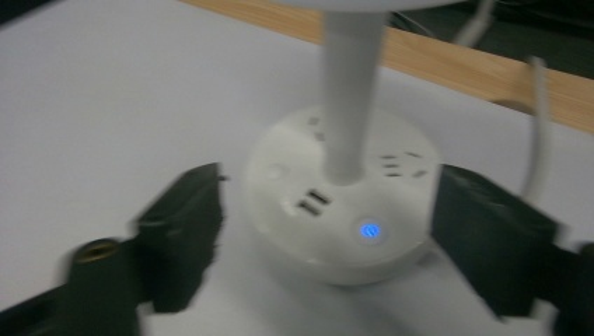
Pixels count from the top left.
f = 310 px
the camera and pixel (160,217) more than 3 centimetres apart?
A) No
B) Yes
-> B
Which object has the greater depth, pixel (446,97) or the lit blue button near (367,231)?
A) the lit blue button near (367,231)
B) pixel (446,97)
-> B
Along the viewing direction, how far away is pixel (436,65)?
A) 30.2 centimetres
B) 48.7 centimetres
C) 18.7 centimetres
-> A
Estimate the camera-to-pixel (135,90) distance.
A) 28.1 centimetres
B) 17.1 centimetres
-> A
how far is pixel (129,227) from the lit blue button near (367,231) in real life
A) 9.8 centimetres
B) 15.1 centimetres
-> B
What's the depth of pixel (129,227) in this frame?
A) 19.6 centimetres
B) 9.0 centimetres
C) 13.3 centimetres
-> A
